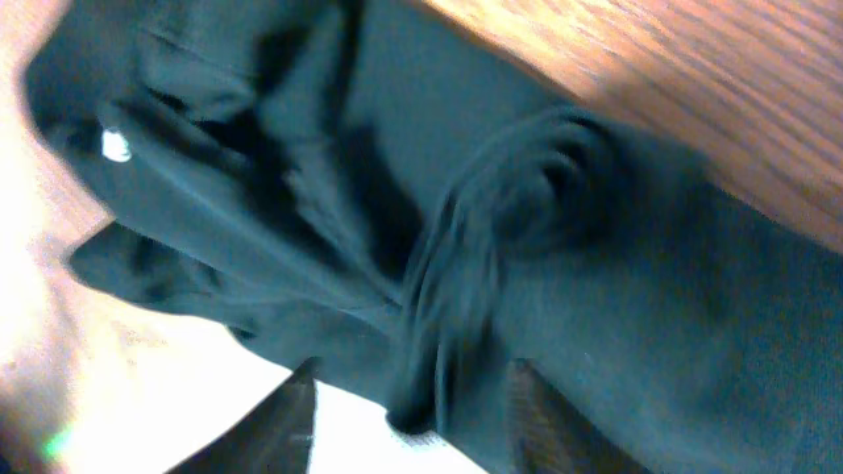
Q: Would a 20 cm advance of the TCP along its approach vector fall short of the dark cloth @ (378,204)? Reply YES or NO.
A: NO.
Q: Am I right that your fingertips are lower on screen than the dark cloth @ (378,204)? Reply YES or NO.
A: YES.
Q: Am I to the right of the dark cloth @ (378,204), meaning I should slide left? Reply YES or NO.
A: YES.
